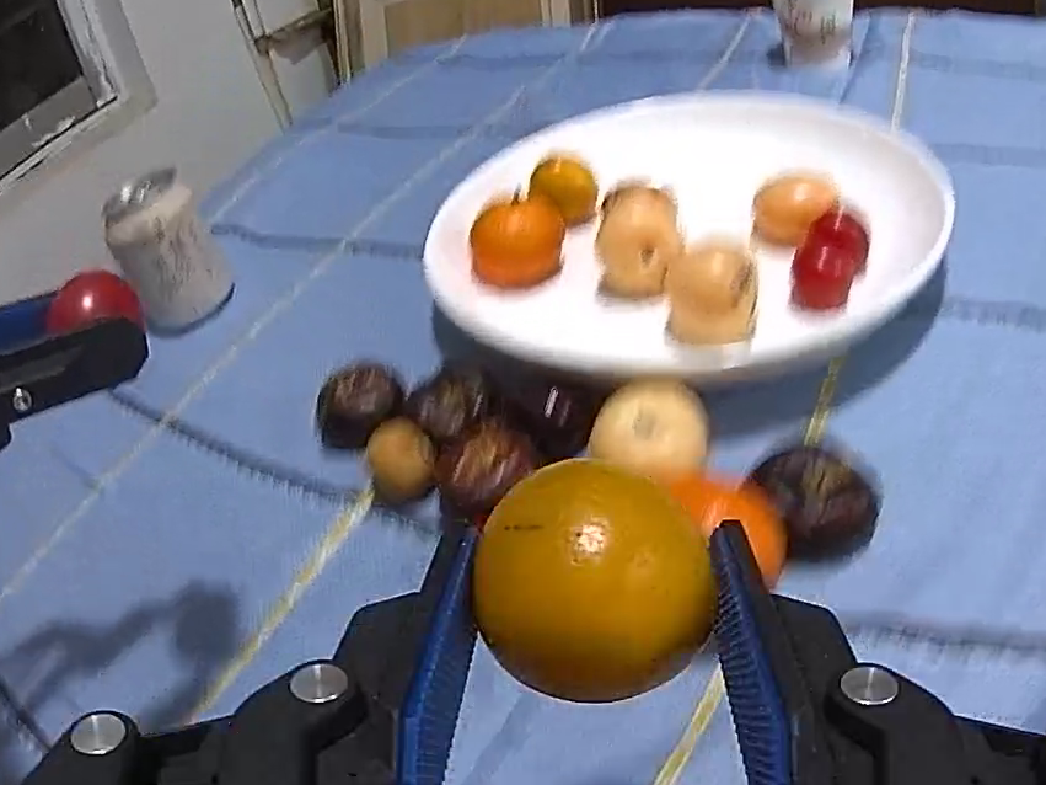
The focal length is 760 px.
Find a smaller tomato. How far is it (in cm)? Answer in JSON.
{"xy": [718, 502], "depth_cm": 20.9}
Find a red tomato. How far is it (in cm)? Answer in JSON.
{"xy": [90, 297], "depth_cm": 16.9}
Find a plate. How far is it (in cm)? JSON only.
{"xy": [704, 147], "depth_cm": 44.4}
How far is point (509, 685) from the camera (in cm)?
21.9
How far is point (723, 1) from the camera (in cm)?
130.6
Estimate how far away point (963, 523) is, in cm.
23.0
